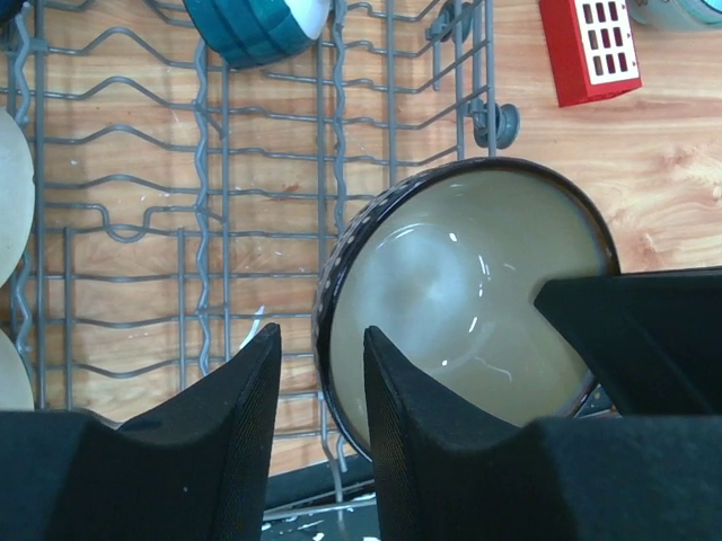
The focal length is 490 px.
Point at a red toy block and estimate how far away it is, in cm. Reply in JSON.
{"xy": [587, 28], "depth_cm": 40.4}
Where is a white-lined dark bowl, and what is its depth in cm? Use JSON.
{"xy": [508, 169], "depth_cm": 15.0}
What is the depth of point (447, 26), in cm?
34.4
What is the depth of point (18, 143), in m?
0.239
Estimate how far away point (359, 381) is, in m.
0.167
